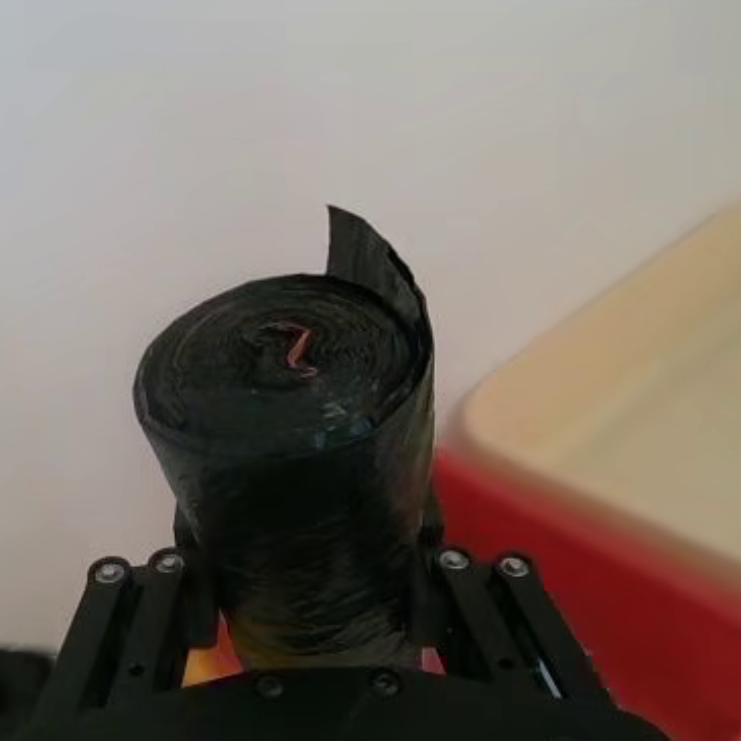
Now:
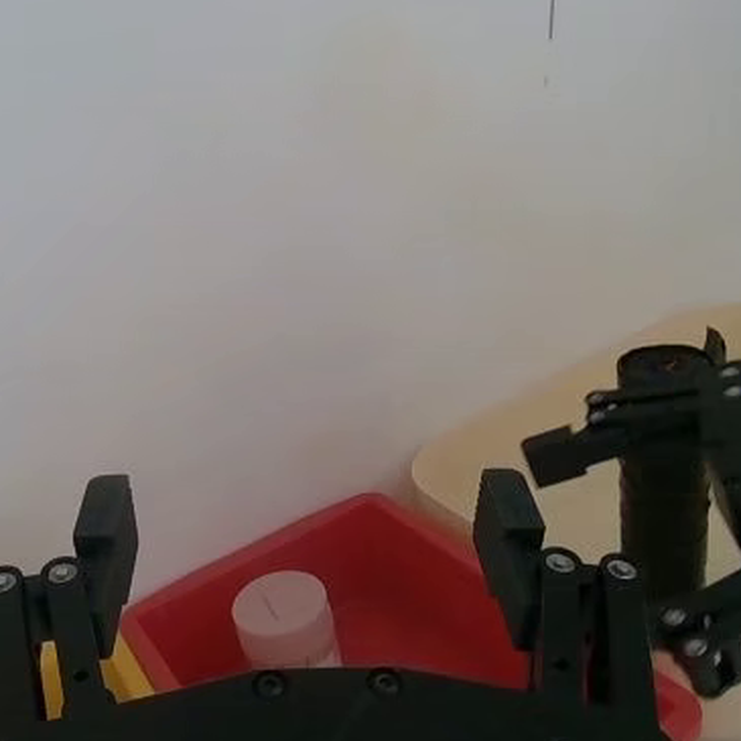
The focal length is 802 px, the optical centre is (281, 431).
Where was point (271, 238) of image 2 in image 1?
[289, 190]
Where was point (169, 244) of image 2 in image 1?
[180, 213]
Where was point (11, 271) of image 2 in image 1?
[12, 269]
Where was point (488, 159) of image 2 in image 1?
[511, 67]
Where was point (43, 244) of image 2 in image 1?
[43, 234]
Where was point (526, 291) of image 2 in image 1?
[564, 208]
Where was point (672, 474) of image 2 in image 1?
moved
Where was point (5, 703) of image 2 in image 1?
on the gripper
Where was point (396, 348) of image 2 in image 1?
[435, 290]
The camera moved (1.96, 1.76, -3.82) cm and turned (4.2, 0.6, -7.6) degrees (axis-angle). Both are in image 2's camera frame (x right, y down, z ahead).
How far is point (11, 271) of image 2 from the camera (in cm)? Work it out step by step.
Same point in image 1: (12, 269)
Lens distortion: small
Corrected for the turn = (12, 269) rotated by (-4.2, -0.6, 7.6) degrees = (26, 295)
Shift in y = 295 - 271 = 24 px
Pixels from centre = 295 - 431 = -136 px
Depth = (focal length * move down - pixels from centre * move ahead) / shift = (802 * 1.76 - (-136) * (-3.82)) / 24 = (1411.52 - 519.52) / 24 = 892 / 24 = 37.2 cm
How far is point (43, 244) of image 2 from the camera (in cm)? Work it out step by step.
Same point in image 1: (43, 234)
Lens distortion: small
Corrected for the turn = (43, 234) rotated by (-4.2, -0.6, 7.6) degrees = (62, 265)
Shift in y = 265 - 244 = 21 px
Pixels from centre = 265 - 431 = -166 px
Depth = (focal length * move down - pixels from centre * move ahead) / shift = (802 * 1.76 - (-166) * (-3.82)) / 21 = (1411.52 - 634.12) / 21 = 777.4 / 21 = 37.0 cm
